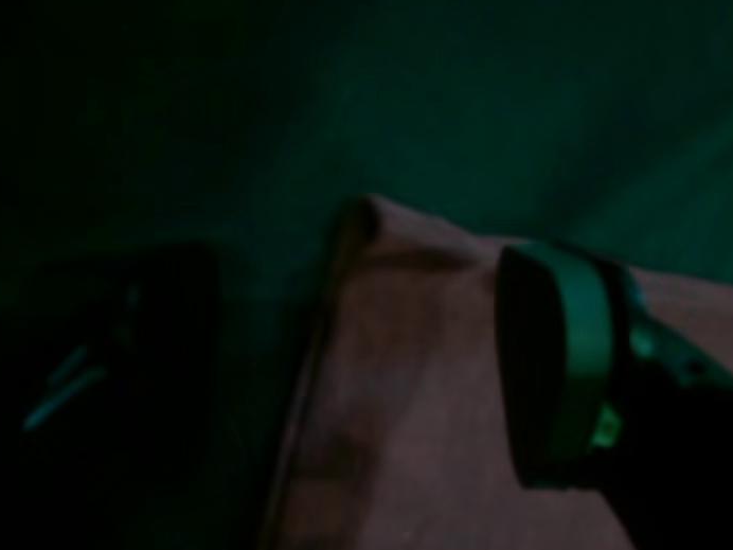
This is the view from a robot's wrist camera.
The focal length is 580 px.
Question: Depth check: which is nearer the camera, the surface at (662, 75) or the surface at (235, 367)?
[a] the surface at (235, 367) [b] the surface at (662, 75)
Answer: a

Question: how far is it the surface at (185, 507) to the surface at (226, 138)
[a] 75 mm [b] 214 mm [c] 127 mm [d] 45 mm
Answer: a

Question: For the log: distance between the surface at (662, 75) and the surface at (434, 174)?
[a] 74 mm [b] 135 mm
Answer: a

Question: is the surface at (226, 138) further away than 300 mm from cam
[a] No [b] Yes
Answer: a

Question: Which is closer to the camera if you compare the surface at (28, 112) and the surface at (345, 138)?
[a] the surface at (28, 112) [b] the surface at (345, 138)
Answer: a

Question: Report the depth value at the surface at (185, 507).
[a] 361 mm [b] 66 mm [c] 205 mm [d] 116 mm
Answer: d

